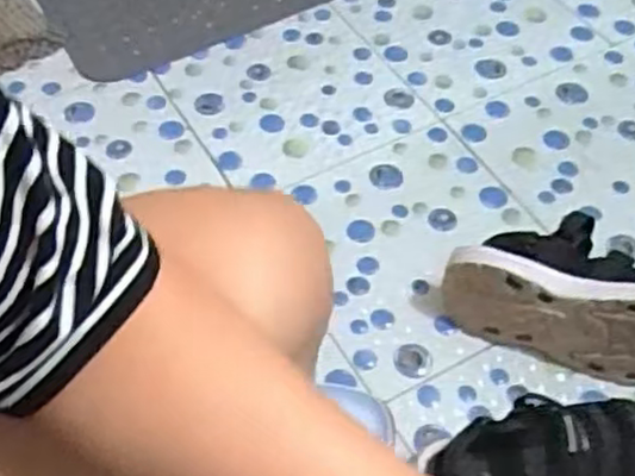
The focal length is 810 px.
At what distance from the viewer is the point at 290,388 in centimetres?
28.2

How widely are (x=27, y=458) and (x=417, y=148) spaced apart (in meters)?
0.79

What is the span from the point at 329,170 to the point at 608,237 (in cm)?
33.7

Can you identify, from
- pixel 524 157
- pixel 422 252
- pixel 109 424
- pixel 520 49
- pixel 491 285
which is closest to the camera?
pixel 109 424

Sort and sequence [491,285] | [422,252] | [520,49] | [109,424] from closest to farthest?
[109,424] < [491,285] < [422,252] < [520,49]

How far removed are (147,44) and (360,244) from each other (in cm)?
48.5

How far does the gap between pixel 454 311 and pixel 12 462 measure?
618mm

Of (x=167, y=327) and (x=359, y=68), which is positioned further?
(x=359, y=68)

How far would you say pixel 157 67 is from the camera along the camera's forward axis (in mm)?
1100

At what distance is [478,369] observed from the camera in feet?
2.84

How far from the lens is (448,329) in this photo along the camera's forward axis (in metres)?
0.89

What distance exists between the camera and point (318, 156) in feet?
3.43

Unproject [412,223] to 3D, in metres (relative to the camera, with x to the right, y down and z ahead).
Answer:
(0.112, -0.018, 0.983)

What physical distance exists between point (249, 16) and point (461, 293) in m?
0.56

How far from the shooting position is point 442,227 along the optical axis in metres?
0.98

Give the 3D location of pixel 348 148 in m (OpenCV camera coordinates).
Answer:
(0.039, -0.116, 1.054)

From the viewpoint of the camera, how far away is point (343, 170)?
1026 millimetres

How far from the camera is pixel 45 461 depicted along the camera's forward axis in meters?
0.35

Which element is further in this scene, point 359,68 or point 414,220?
point 359,68

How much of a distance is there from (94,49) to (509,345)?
0.71 m

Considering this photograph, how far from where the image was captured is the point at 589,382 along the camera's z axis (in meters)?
0.88

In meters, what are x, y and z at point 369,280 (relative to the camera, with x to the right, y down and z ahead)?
(0.058, 0.048, 0.933)
